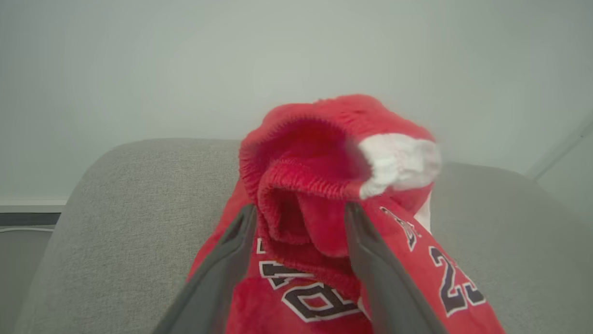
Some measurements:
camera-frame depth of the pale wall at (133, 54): 37.6 centimeters
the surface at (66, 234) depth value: 18.7 centimeters
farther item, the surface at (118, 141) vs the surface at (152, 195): the surface at (118, 141)
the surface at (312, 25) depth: 41.3 centimeters
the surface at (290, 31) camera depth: 41.3 centimeters
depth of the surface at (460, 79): 50.3 centimeters
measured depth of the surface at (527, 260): 23.7 centimeters
